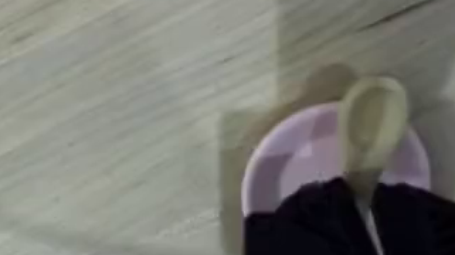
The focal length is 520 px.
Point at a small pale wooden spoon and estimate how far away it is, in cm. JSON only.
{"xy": [372, 126], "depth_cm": 20.0}
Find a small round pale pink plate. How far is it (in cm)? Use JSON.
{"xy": [289, 162], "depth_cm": 21.7}
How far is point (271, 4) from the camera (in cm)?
19.8
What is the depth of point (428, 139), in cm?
22.3
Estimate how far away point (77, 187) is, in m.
0.220
